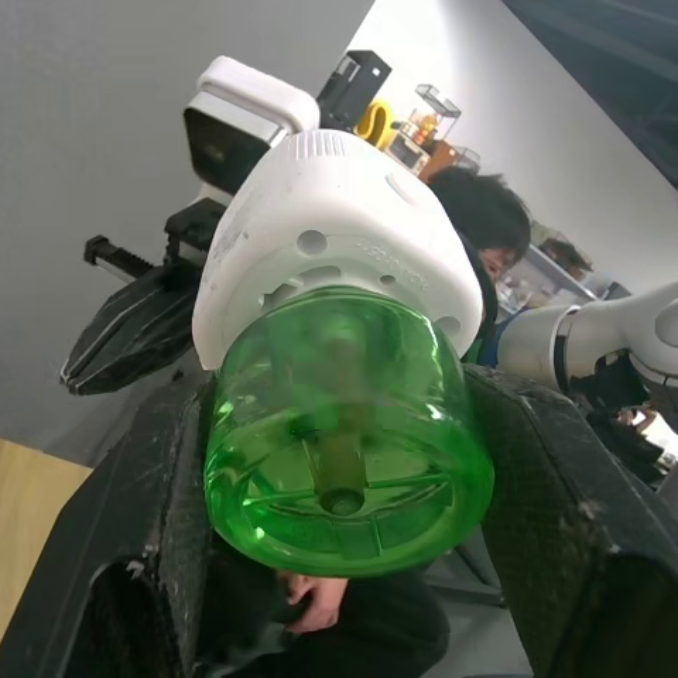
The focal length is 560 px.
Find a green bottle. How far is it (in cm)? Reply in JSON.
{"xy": [346, 469], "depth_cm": 7.9}
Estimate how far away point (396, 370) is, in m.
0.080
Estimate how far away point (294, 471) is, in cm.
8.1
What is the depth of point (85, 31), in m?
0.545
